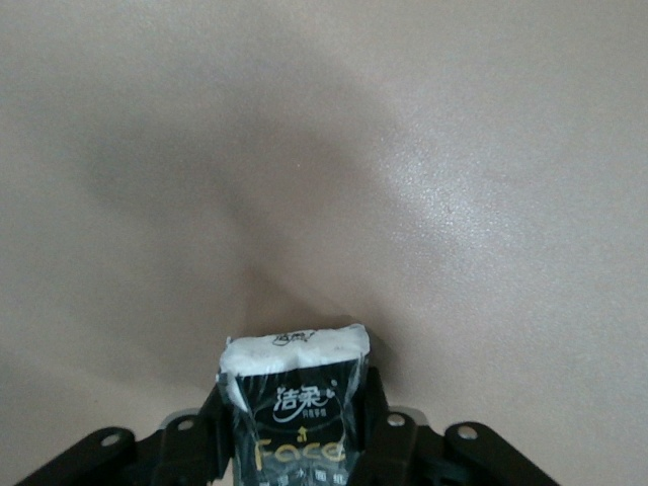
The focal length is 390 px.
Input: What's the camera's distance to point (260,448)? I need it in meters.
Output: Roughly 0.124 m from the viewpoint.
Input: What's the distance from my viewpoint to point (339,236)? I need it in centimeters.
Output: Looks like 14.0 cm.
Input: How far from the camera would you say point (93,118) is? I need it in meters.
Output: About 0.135 m.
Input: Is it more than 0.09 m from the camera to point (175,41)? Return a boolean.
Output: true
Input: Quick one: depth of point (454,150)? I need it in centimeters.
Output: Depth: 13.3 cm.
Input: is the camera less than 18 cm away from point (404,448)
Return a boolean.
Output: true
